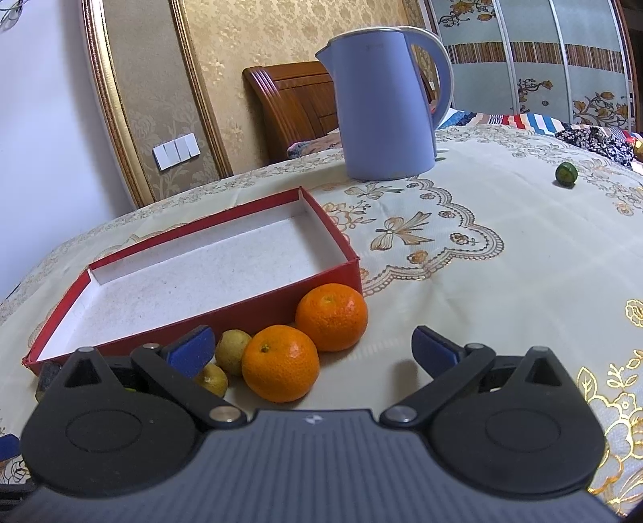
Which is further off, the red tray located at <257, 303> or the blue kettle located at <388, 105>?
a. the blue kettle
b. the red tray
a
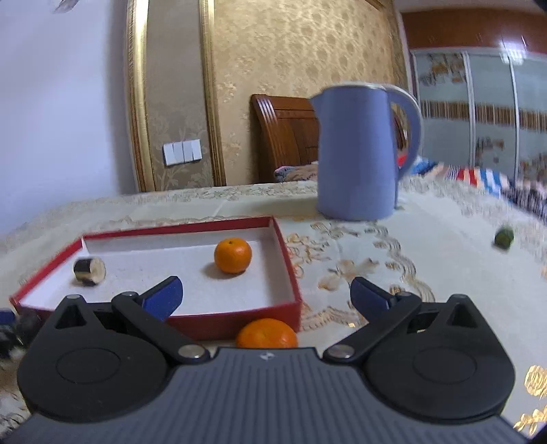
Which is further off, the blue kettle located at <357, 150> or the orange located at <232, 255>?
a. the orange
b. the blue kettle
b
